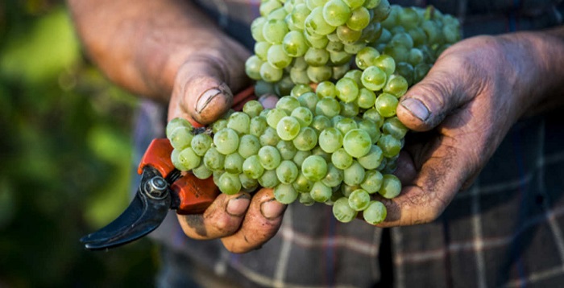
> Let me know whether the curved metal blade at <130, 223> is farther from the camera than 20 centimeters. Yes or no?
yes
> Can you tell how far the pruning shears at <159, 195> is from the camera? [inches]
21.0 inches.
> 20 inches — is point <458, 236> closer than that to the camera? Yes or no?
no
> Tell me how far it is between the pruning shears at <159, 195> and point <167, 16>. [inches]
9.4 inches or so.
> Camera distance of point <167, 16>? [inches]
It's about 28.8 inches away.
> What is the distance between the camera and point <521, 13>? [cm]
68.7 centimeters, roughly.
